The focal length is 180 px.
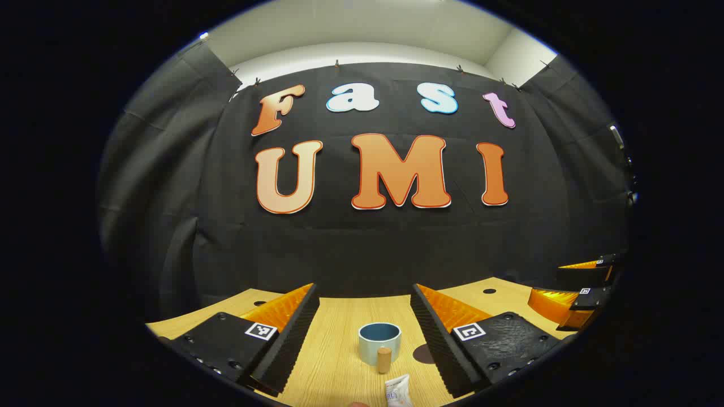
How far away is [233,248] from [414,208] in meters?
0.802

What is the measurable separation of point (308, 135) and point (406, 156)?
1.330ft

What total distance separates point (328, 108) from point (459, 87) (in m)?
0.663

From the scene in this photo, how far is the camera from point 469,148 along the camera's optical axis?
2.063ft

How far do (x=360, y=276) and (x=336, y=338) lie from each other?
0.319 metres

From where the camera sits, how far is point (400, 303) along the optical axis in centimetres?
55.8

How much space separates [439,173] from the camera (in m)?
0.641

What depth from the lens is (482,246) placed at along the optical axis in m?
0.629

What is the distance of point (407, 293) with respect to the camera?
25.30 inches

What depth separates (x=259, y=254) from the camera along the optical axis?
655 mm

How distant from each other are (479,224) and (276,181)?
85.7 cm

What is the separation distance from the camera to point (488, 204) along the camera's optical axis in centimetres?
61.9

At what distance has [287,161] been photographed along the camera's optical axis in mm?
668

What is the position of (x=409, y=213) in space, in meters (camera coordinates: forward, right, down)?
(0.649, 0.177, 0.022)

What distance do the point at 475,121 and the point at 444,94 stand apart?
21.1cm

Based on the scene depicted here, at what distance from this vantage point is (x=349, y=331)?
39.1 centimetres

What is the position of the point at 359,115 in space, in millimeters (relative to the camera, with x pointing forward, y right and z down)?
(669, -7, -441)

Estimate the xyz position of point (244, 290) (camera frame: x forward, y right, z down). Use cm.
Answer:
(64.3, -55.4, 44.7)
